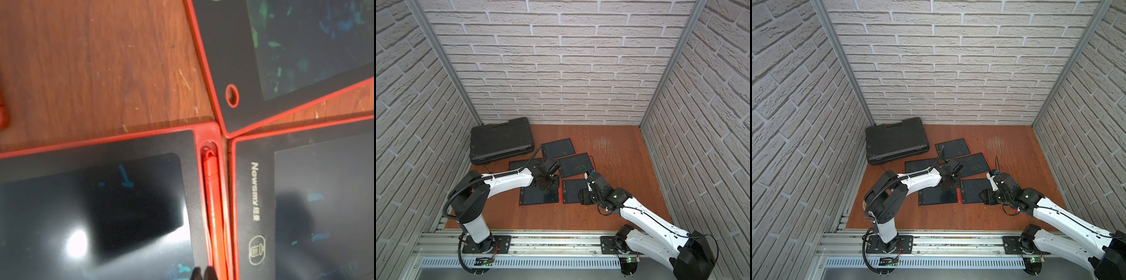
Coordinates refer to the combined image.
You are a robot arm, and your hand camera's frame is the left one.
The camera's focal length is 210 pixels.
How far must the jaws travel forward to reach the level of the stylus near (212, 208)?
~3.0 cm.
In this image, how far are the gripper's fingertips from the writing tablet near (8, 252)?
~8.9 cm.
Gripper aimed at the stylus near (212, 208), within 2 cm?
Yes.
